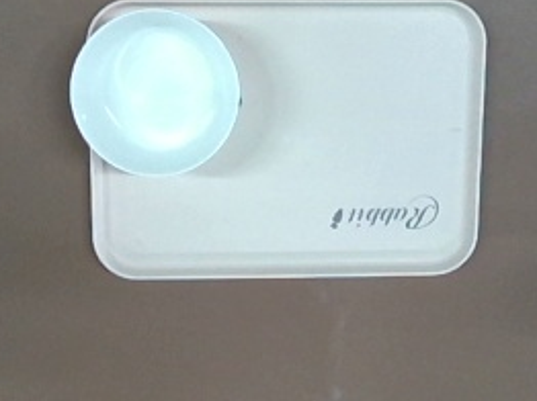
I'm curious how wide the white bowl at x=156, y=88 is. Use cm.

12.0 centimetres

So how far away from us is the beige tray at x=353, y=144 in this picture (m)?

Estimated at 0.628 metres.

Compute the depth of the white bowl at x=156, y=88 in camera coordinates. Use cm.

Its depth is about 59.7 centimetres.

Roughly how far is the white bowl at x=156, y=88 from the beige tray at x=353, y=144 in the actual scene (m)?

Looks like 0.161 metres.

